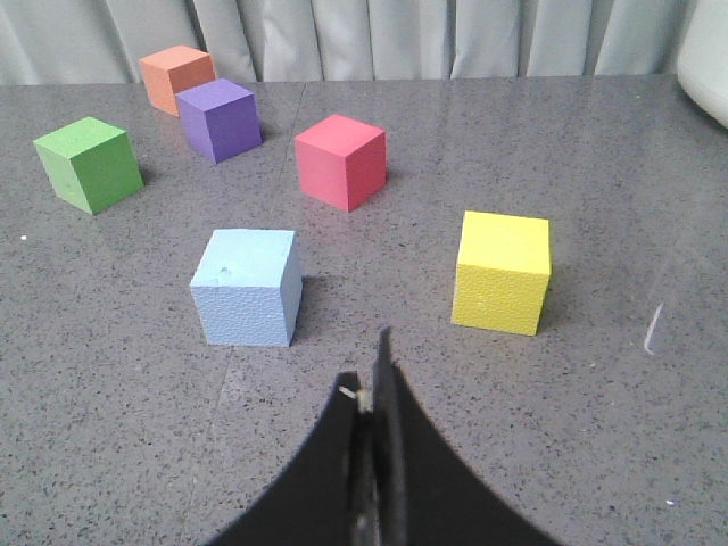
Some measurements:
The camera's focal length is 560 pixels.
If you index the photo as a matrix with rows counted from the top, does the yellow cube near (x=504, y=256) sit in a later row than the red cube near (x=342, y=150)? Yes.
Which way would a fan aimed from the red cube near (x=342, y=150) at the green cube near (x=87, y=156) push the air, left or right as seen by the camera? Left.
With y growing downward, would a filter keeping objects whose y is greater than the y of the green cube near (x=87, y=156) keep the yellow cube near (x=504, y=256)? Yes.
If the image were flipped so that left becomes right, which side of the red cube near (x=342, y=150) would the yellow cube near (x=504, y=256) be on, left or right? Left.
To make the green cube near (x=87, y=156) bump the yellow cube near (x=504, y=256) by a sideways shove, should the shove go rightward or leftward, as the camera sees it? Rightward.
